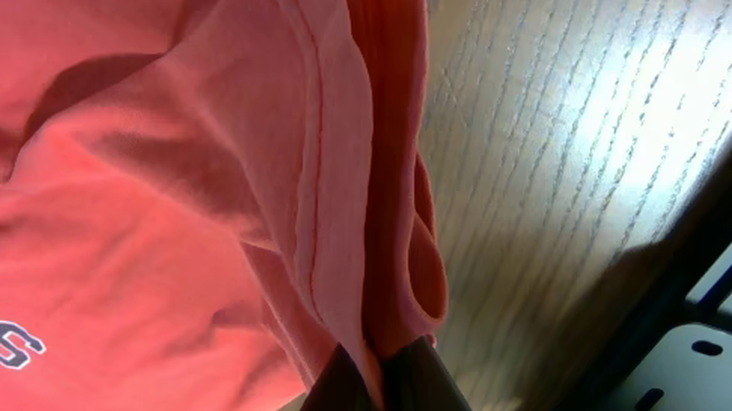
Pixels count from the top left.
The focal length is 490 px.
distance from camera to point (523, 124)?
(A) 26.6 cm
(B) 17.5 cm
B
What's the distance to point (506, 11) from the camera position?
(A) 15.5 cm
(B) 28.0 cm
(C) 8.6 cm
A
For this image, is the camera closer to point (511, 27) or not, when compared with point (664, 318)?
(A) No
(B) Yes
B
Need depth of point (539, 163) from the camera.
(A) 18.2 cm
(B) 94.8 cm
(C) 31.5 cm
(D) 54.6 cm
A
Work out how far point (210, 200) is from the camera's viewpoint.
(A) 10.9 cm
(B) 6.3 cm
(C) 19.0 cm
C
Length of the straight line joining point (664, 318) and point (506, 11)?
(A) 13.2 cm
(B) 25.9 cm
(C) 6.7 cm
(D) 3.4 cm
A
how about point (30, 191), is it farther than 50 cm from the camera
(A) Yes
(B) No
B
